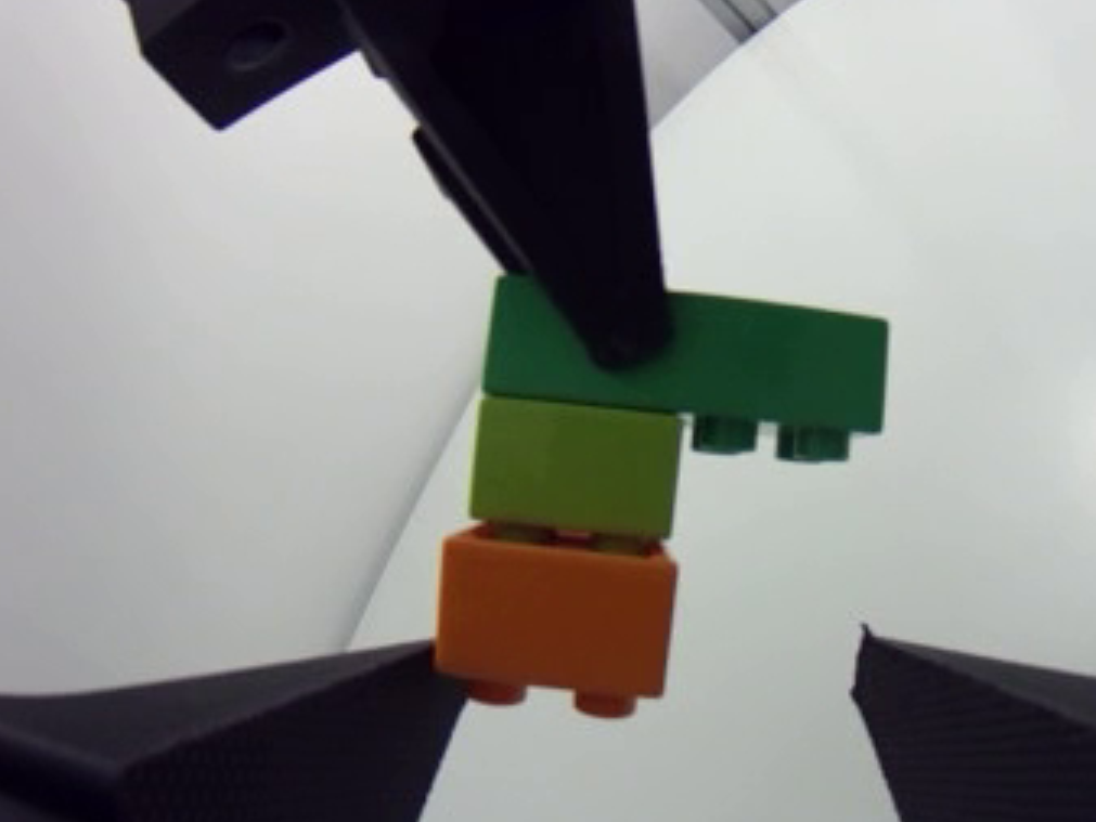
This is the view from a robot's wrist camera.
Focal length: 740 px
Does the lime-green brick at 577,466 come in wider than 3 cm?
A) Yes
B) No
B)
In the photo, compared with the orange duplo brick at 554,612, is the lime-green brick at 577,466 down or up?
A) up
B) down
A)
